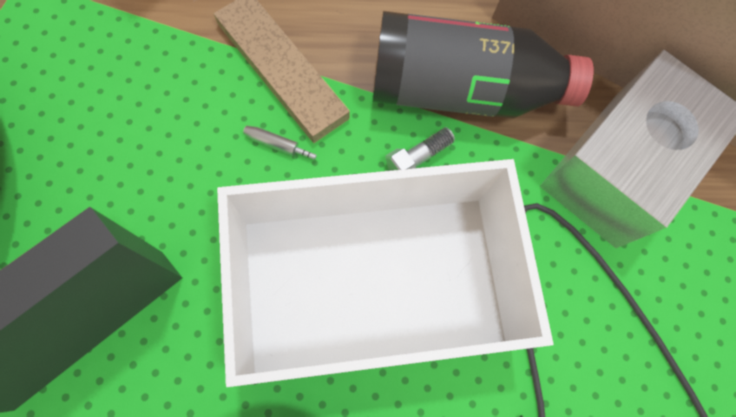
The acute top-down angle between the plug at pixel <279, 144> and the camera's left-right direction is 22 deg.
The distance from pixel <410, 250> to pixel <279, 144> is 103 millimetres.
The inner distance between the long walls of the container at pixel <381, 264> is 85 millimetres.
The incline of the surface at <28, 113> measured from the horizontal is 0 deg.
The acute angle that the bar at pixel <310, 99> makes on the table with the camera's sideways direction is 52 deg.
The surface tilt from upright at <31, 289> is 90 deg.
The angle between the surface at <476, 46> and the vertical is 84 deg.
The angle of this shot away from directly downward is 17 deg.
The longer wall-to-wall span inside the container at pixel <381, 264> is 142 millimetres.
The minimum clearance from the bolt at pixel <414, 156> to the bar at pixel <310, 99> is 36 millimetres.
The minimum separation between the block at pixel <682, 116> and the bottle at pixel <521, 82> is 14 millimetres.
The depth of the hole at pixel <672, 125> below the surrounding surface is 13 millimetres.
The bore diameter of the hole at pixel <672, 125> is 30 millimetres.
